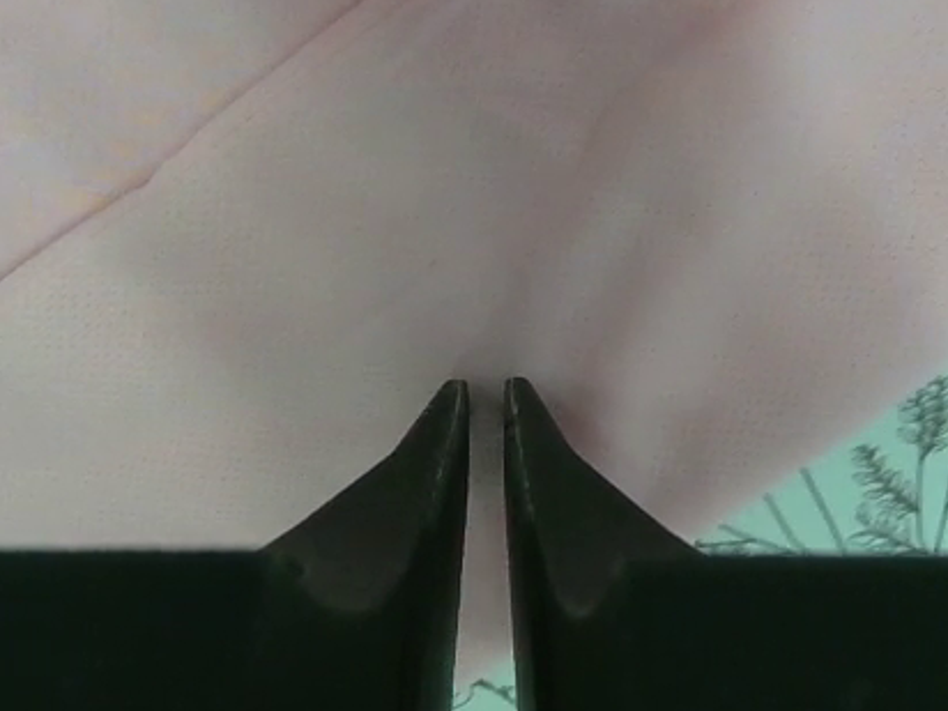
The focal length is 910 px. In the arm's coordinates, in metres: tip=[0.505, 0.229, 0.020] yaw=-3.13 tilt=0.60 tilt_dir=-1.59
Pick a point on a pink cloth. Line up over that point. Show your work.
Pink cloth: at (316, 104)
Spot straight below the gripper: (484, 390)
Offset right in the picture ≈ -0.025 m
Offset up in the picture ≈ 0.047 m
Picture right, in the arm's axes = (cos(yaw), sin(yaw)) = (cos(-3.13), sin(-3.13)) = (-1.000, -0.012)
Picture up, in the arm's axes = (-sin(yaw), cos(yaw)) = (0.012, -1.000)
Move = offset right * picture right + offset up * picture up = -0.025 * (-1.000, -0.012) + 0.047 * (0.012, -1.000) = (0.026, -0.047) m
Goal = tip + move = (0.505, 0.229) + (0.026, -0.047) = (0.531, 0.182) m
Distance to move = sqrt(0.026^2 + (-0.047)^2) = 0.054 m
Lined up to begin with (within 0.02 m)? 0.054 >= 0.02, so no
